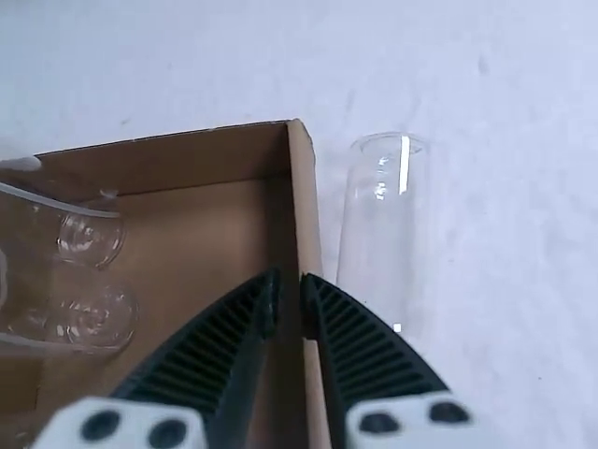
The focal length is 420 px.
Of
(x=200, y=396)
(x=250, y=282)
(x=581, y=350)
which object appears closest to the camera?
(x=200, y=396)

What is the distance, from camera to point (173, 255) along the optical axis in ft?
0.729

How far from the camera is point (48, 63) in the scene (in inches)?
11.03

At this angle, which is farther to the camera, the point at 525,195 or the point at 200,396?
the point at 525,195

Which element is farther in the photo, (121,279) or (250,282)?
(121,279)

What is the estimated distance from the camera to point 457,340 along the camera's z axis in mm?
201

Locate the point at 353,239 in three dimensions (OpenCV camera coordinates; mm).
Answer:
(24, 8, 221)

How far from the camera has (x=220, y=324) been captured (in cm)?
10.7

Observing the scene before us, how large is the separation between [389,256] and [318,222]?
0.139 feet

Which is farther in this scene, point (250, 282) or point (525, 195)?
point (525, 195)

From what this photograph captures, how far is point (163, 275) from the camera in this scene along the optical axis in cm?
22.0

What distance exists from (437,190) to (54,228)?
207 mm

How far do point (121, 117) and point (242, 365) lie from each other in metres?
0.214

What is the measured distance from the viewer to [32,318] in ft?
0.718

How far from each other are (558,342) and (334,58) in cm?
19.6

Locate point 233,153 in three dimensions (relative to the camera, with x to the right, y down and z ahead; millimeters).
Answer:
(-35, -34, 199)

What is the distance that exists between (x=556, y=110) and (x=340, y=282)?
5.97 inches

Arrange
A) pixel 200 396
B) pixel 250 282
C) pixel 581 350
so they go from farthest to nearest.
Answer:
pixel 581 350
pixel 250 282
pixel 200 396

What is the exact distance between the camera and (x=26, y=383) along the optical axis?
206 mm

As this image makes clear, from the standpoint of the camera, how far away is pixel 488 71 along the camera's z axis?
244mm

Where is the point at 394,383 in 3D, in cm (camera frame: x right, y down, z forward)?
(1.8, 3.3, 8.7)

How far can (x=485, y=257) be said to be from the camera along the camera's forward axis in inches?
8.31
